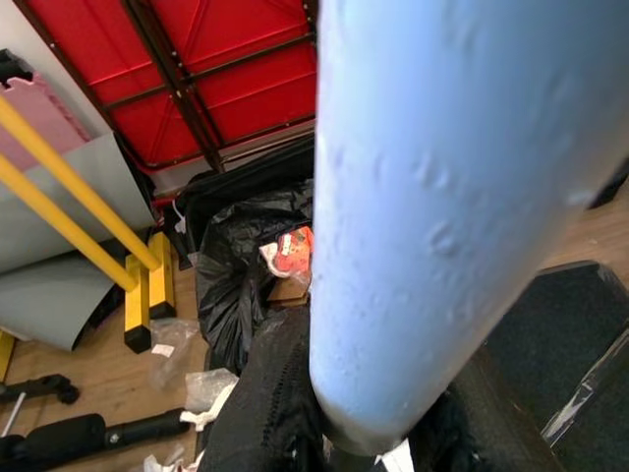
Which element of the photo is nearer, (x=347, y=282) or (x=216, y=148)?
(x=347, y=282)

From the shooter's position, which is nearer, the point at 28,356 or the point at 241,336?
the point at 241,336

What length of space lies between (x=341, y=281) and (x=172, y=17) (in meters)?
1.052

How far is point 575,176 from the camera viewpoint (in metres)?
0.039

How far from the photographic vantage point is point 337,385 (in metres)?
0.062

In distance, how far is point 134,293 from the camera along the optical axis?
3.605 feet

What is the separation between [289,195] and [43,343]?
33.75 inches

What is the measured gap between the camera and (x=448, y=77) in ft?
0.112

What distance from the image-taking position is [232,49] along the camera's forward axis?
0.985 metres

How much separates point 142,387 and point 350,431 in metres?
1.054

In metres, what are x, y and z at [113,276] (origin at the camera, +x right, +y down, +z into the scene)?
(-0.538, 0.121, 1.059)

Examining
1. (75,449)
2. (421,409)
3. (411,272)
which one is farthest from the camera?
(75,449)

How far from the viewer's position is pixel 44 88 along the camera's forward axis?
99.6 cm

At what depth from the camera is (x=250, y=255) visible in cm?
90.3

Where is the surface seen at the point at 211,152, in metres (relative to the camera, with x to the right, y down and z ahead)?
(-0.290, -0.222, 1.120)

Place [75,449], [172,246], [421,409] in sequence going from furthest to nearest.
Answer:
[172,246] > [75,449] > [421,409]

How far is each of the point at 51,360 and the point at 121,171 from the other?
570mm

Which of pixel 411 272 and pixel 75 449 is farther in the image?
pixel 75 449

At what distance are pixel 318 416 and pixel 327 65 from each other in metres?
0.055

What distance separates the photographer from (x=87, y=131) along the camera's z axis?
112.7 centimetres

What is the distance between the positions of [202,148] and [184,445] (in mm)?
737

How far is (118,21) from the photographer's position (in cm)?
90.5

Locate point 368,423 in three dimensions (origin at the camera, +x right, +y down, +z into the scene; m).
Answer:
(0.009, 0.032, 0.065)
